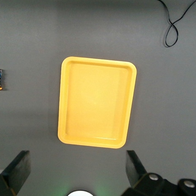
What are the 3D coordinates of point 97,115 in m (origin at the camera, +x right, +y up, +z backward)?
(-0.002, -0.070, -0.642)

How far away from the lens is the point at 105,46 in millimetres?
588

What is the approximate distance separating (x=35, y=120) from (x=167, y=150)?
550 mm

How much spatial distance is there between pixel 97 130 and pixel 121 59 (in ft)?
0.95

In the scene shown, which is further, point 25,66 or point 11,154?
point 11,154

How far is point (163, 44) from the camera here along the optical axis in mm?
593

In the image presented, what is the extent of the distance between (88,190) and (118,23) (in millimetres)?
692

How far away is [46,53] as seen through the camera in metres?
0.59

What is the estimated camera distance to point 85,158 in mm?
685

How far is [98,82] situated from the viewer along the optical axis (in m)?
0.61

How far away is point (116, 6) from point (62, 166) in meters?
0.66

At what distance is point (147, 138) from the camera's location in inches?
26.45

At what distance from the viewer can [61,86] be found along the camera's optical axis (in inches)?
23.16

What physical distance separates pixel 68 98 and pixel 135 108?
10.28 inches

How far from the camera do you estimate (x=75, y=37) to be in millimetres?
577

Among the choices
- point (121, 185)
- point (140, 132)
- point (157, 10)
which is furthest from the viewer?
point (121, 185)

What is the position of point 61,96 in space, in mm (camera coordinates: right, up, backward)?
(-137, 7, -597)

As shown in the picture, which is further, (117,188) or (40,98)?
(117,188)

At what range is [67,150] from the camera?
674mm

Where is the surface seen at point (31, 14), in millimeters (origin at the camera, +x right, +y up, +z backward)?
(-234, 292, -555)

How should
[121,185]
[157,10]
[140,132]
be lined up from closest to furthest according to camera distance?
[157,10]
[140,132]
[121,185]

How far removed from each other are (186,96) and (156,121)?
145 mm

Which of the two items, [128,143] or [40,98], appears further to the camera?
[128,143]
